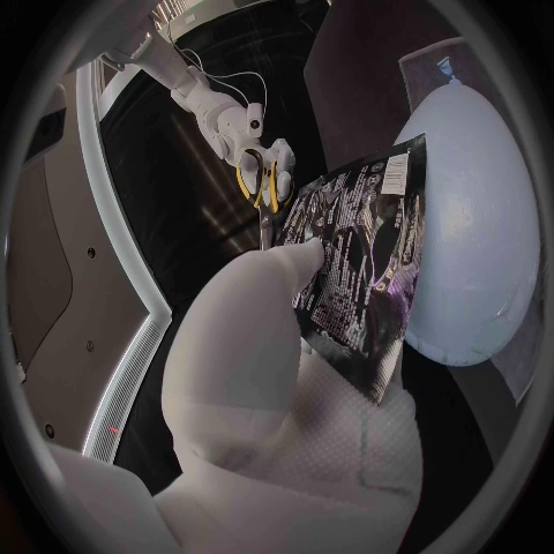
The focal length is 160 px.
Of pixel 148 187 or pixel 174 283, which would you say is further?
pixel 174 283

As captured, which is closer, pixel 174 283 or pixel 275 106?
pixel 275 106

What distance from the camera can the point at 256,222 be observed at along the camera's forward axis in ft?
3.735

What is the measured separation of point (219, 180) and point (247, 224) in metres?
0.332

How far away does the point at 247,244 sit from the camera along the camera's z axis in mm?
1197

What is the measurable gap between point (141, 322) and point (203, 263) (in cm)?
72.9

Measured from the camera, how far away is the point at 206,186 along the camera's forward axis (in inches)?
39.51

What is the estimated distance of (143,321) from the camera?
1.075 m

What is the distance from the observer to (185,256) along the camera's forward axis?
121.1cm

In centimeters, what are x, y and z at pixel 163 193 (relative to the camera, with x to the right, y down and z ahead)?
(-92.2, -54.1, 99.5)

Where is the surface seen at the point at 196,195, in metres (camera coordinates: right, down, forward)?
(-0.609, -0.491, 1.025)

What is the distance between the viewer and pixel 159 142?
32.98 inches

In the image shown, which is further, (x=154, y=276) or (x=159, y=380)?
(x=154, y=276)

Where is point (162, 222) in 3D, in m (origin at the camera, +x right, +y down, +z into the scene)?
(-0.979, -0.374, 1.084)

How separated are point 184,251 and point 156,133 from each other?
0.829 metres

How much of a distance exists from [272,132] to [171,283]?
139.5 centimetres

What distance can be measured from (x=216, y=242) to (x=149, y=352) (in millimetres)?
998

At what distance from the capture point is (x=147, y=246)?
116.8 cm

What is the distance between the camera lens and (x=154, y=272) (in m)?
1.283

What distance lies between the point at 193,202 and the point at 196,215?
0.275 ft

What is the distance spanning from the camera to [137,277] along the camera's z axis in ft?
3.625
